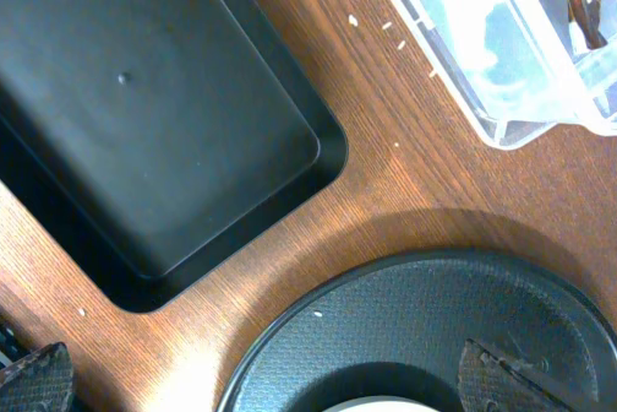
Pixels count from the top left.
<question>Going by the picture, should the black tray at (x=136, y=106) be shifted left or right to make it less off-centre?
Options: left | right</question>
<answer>right</answer>
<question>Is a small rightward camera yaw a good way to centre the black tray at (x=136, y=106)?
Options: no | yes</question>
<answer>no</answer>
